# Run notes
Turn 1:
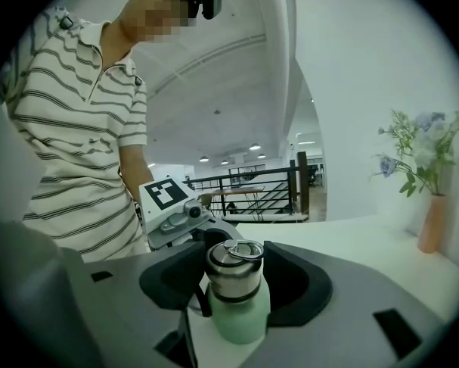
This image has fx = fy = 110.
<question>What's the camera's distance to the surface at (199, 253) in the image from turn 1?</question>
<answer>approximately 8.1 cm</answer>
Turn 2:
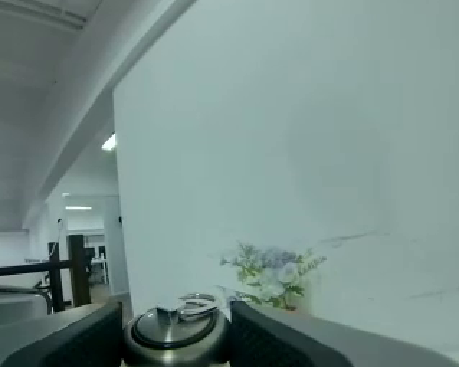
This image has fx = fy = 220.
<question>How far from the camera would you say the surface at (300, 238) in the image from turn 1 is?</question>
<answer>approximately 27.8 cm</answer>
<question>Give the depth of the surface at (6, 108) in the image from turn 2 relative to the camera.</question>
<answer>approximately 221.4 cm</answer>
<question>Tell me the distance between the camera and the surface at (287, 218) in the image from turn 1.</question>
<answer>approximately 188.5 cm</answer>
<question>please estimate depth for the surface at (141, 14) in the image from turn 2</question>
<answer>approximately 101.4 cm</answer>
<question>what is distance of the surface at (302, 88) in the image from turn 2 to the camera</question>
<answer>approximately 57.8 cm</answer>
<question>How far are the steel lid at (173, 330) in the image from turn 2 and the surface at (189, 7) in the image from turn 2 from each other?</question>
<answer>approximately 118.2 cm</answer>
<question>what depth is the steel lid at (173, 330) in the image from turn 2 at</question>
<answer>approximately 7.6 cm</answer>
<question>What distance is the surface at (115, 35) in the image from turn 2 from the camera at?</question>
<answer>approximately 119.5 cm</answer>
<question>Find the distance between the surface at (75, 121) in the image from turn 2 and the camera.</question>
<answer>approximately 154.1 cm</answer>
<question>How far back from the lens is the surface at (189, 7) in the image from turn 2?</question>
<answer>approximately 85.6 cm</answer>
